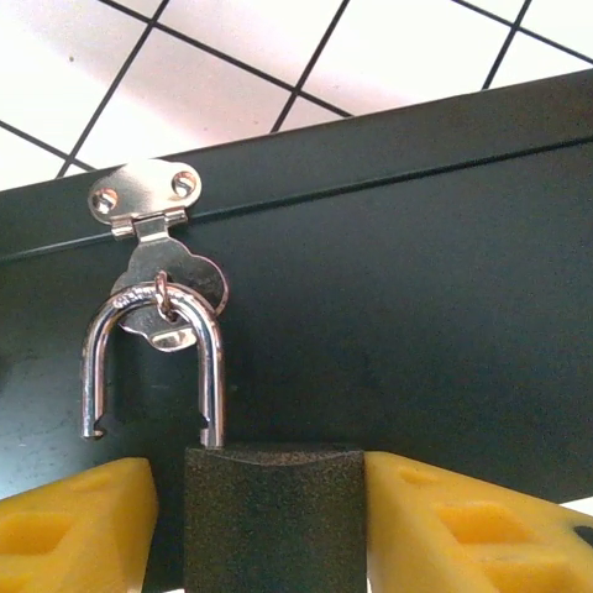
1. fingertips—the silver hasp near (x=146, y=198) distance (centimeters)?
7.3 cm
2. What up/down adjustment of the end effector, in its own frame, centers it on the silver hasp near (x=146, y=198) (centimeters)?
4.0 cm up
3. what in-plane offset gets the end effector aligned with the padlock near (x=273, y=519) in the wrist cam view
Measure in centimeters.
0.4 cm right / 0.3 cm down
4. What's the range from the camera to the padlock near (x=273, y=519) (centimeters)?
8.9 cm
